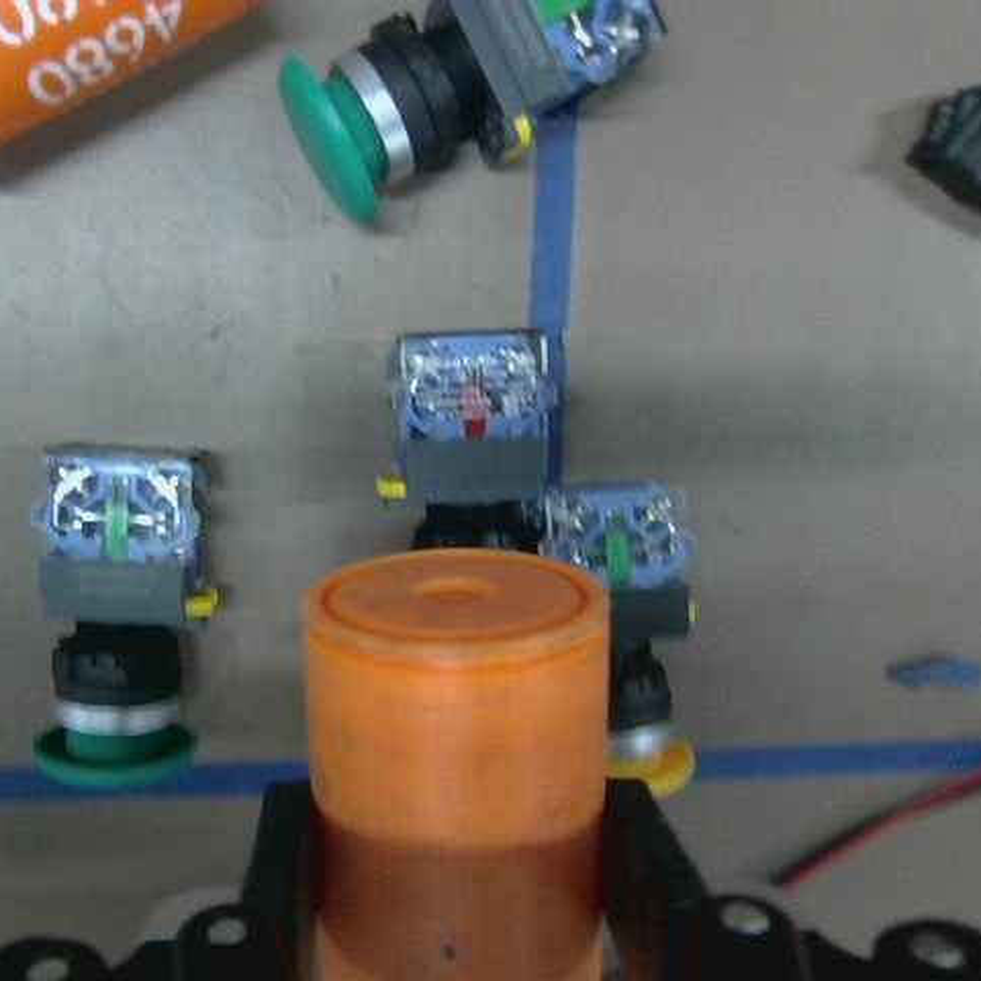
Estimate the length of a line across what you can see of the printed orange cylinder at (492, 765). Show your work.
Physical size ≈ 4.3 cm
Endpoints: (311, 765), (603, 765)
Size in pixels = 603 − 311 = 292 px
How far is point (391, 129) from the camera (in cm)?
20.0
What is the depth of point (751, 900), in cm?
11.3
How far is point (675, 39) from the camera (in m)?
0.231
